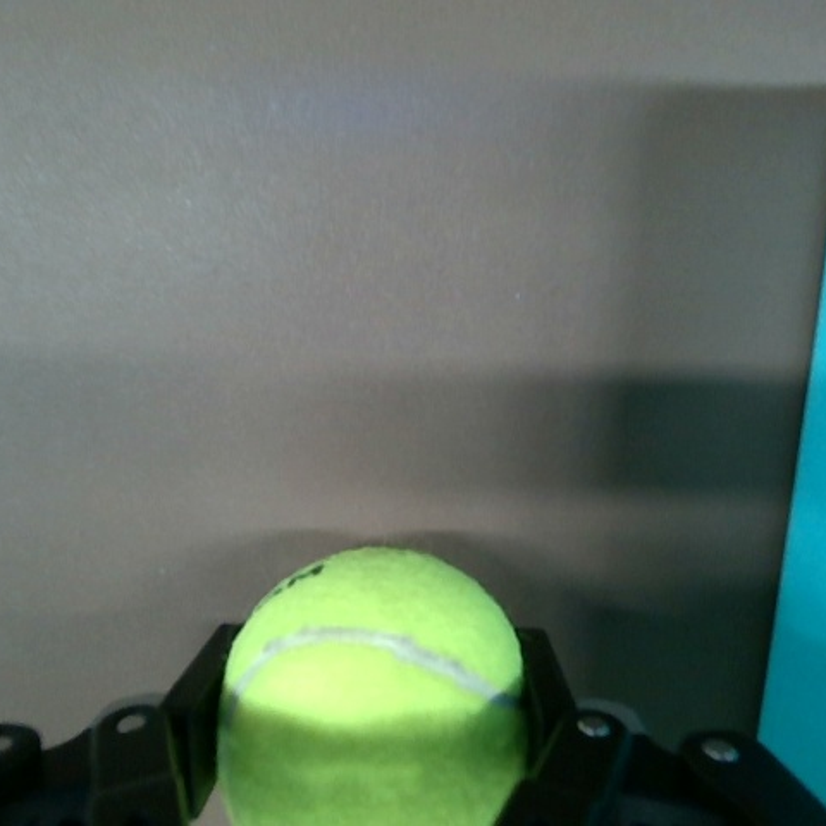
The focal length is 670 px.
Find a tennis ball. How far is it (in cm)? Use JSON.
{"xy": [369, 709], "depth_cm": 12.1}
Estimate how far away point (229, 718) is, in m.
0.127
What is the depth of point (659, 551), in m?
0.173
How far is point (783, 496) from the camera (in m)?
0.173
